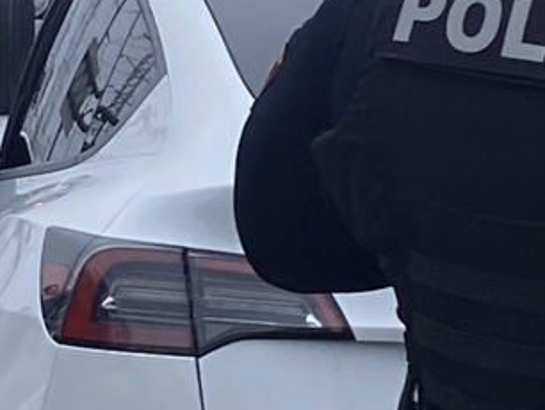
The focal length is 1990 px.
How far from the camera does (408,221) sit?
2.08m

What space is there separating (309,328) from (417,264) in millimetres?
910

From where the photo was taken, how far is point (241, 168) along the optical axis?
2.32 metres

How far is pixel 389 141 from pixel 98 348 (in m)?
1.06

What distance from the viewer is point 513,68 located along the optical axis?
1.98 m

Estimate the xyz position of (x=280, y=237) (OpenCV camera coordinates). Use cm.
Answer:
(1, 4, 233)

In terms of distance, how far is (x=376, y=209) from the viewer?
212 centimetres

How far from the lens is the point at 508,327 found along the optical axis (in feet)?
6.57

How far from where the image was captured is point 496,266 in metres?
2.00

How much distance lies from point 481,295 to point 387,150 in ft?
0.61

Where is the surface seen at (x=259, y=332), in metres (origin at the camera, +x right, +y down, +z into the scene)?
(-0.02, 0.19, 2.98)

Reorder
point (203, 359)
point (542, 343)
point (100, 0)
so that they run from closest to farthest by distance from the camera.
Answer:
point (542, 343)
point (203, 359)
point (100, 0)

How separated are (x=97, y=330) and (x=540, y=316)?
1.18 metres

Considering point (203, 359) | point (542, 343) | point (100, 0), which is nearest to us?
point (542, 343)

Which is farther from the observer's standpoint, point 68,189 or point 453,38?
point 68,189

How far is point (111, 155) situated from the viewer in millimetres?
3453

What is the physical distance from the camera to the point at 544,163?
1.96 metres

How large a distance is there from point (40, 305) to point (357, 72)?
115cm

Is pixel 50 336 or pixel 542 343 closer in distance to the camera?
pixel 542 343

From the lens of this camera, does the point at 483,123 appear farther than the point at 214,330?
No

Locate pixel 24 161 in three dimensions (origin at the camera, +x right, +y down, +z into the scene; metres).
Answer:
(-0.56, -0.10, 4.47)

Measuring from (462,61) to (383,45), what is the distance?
0.11 metres

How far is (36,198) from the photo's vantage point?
3537 millimetres
